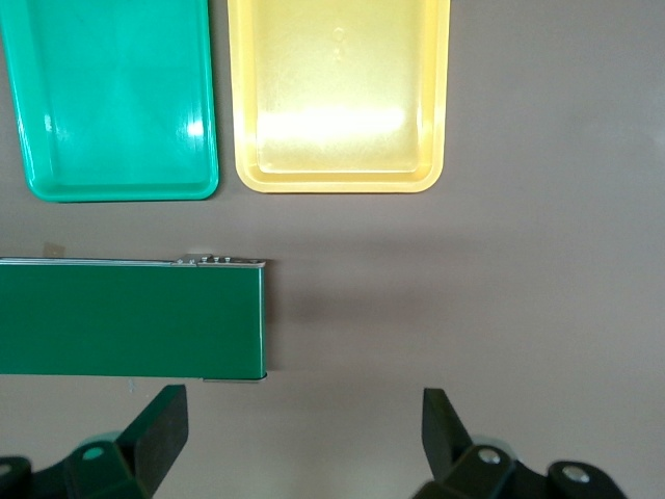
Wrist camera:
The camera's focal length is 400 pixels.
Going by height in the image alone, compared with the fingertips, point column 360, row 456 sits lower.
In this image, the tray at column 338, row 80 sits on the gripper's right.
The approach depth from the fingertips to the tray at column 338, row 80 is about 38.2 cm.
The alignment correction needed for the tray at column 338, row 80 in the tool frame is 1.8 cm to the right and 23.7 cm up.
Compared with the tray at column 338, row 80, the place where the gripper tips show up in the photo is lower.
